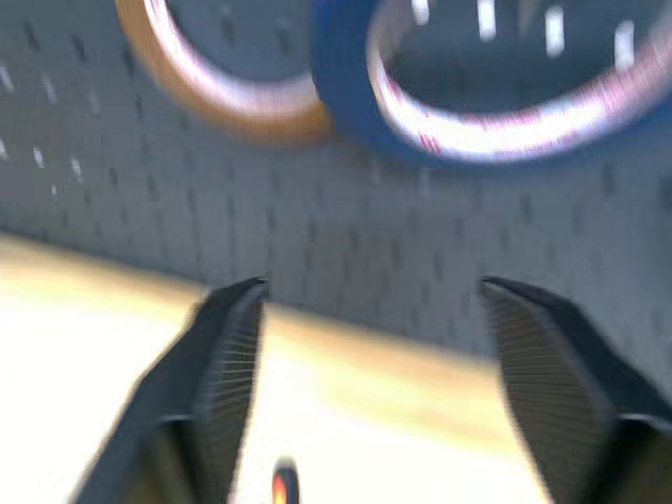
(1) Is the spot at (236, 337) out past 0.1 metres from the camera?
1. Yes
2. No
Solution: 2. No
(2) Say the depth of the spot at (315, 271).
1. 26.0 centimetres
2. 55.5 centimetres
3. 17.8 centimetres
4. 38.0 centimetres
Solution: 1. 26.0 centimetres
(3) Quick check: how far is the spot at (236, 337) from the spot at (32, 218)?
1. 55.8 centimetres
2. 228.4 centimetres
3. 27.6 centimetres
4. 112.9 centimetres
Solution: 3. 27.6 centimetres
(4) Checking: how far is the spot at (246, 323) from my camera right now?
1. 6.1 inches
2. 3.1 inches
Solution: 2. 3.1 inches
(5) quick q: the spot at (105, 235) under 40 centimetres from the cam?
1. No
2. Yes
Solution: 2. Yes
